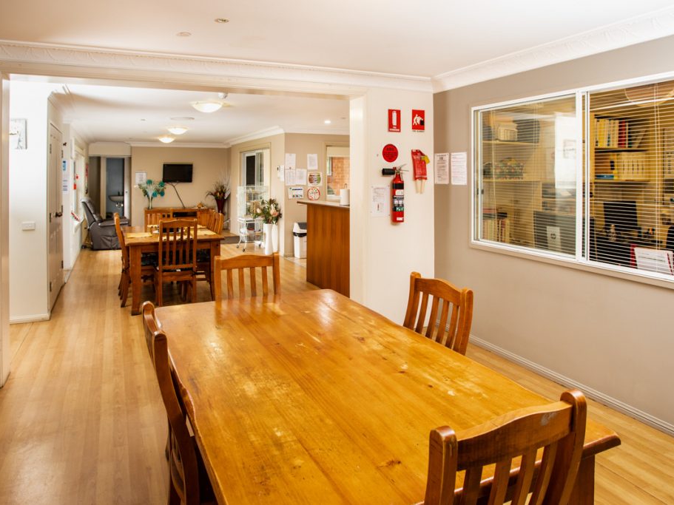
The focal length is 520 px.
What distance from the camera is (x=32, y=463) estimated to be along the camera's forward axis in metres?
2.54

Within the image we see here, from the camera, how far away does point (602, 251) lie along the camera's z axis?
10.4ft

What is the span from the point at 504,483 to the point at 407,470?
230 millimetres

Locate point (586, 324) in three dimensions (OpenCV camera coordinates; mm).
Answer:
(1604, 466, 3285)

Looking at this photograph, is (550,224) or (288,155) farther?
(288,155)

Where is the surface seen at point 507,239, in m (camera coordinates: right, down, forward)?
(1.32, -0.10, 3.99)

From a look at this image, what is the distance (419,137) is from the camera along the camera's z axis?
4.48m

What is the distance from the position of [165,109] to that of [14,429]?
16.4ft

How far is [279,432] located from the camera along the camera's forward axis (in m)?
1.32

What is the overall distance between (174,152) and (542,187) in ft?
36.3

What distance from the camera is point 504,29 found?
2.99m

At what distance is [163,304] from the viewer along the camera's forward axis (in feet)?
19.4

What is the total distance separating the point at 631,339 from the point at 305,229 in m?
6.48

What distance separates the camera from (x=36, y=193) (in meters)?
5.05

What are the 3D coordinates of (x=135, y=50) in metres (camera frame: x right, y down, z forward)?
(-1.36, -1.36, 3.51)

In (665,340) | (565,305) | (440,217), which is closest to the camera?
(665,340)

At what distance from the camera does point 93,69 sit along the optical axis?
3.50 m

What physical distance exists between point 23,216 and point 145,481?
3.68m

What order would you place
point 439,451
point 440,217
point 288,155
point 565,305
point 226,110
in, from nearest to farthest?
point 439,451, point 565,305, point 440,217, point 226,110, point 288,155

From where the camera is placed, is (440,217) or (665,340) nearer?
(665,340)

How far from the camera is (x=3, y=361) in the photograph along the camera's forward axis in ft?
11.5

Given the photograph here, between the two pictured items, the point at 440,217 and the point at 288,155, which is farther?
the point at 288,155

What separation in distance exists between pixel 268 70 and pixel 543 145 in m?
2.08
